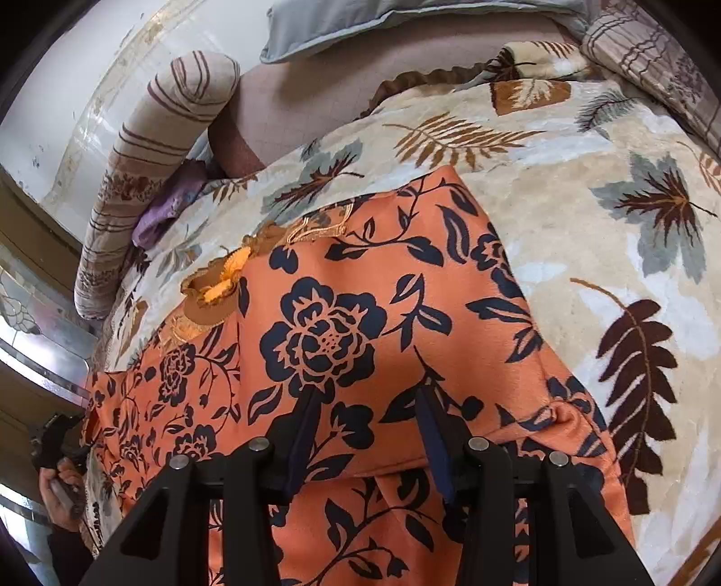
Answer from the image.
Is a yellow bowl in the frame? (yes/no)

no

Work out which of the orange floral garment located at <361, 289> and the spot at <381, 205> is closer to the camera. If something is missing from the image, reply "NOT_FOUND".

the orange floral garment located at <361, 289>

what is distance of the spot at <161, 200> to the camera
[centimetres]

39.1 cm

